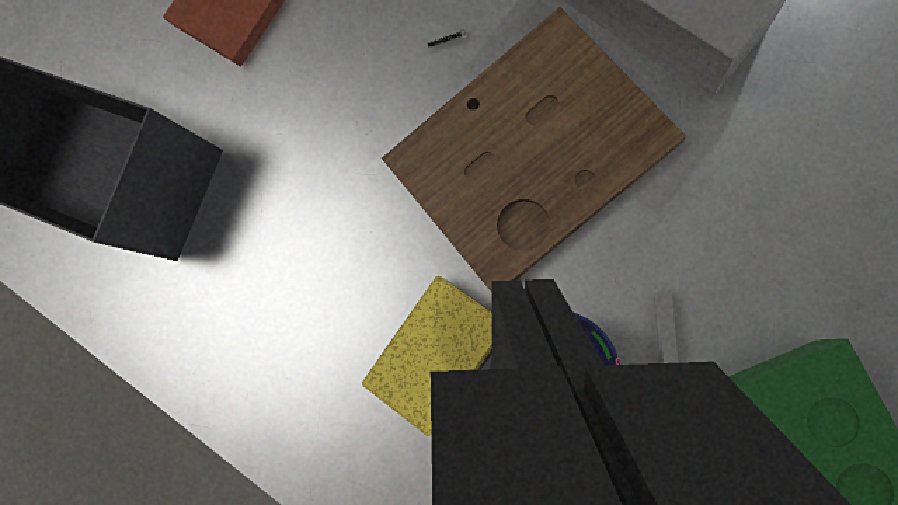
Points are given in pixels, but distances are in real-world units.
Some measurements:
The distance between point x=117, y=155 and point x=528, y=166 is 0.369m.
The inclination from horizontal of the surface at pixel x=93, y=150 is 0°.
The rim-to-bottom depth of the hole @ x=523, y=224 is 0.009m.
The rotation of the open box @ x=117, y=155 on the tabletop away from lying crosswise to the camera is 21°.
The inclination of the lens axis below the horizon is 77°.
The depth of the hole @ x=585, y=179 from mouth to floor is 0.004m.
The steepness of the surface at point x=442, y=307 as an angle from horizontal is 0°.
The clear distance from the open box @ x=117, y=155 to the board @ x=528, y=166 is 0.148m.
